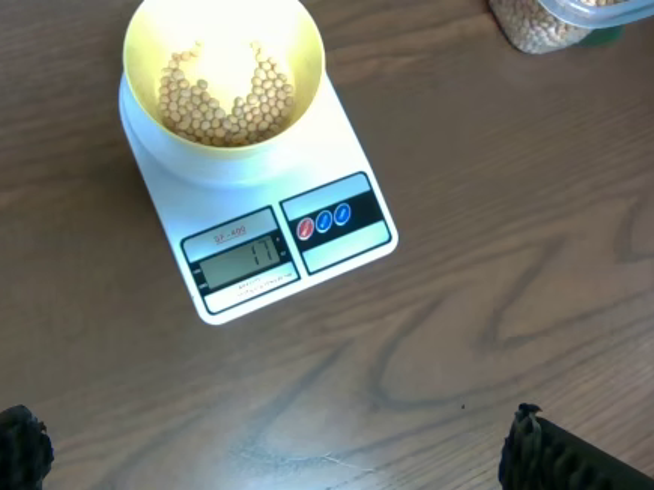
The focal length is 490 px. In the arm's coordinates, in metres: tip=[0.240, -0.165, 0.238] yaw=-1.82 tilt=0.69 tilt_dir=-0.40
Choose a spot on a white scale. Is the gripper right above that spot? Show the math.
White scale: pixel (274, 217)
Where the gripper would land: (236, 398)
Gap right in the image ≈ 0.023 m
Gap up in the image ≈ 0.121 m
Image right, in the arm's axes = (cos(yaw), sin(yaw)) = (cos(-1.82), sin(-1.82)) = (-0.247, -0.969)
Image up, in the arm's axes = (-sin(yaw), cos(yaw)) = (0.969, -0.247)
Move = gap right × image right + gap up × image up = 0.023 × (-0.247, -0.969) + 0.121 × (0.969, -0.247) = (0.112, -0.052) m
Target = tip + move = (0.240, -0.165) + (0.112, -0.052) = (0.352, -0.217) m
Length of the move = √(0.112² + (-0.052)²) = 0.123 m
Lined up (within 0.02 m)? 0.123 ≥ 0.02, so no
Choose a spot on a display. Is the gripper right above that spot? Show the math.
Display: pixel (254, 256)
Where the gripper would land: (236, 398)
Gap right in the image ≈ 0.010 m
Gap up in the image ≈ 0.094 m
Image right, in the arm's axes = (cos(yaw), sin(yaw)) = (cos(-1.82), sin(-1.82)) = (-0.247, -0.969)
Image up, in the arm's axes = (-sin(yaw), cos(yaw)) = (0.969, -0.247)
Move = gap right × image right + gap up × image up = 0.010 × (-0.247, -0.969) + 0.094 × (0.969, -0.247) = (0.089, -0.033) m
Target = tip + move = (0.240, -0.165) + (0.089, -0.033) = (0.329, -0.198) m
Length of the move = √(0.089² + (-0.033)²) = 0.095 m
Lined up (within 0.02 m)? 0.095 ≥ 0.02, so no
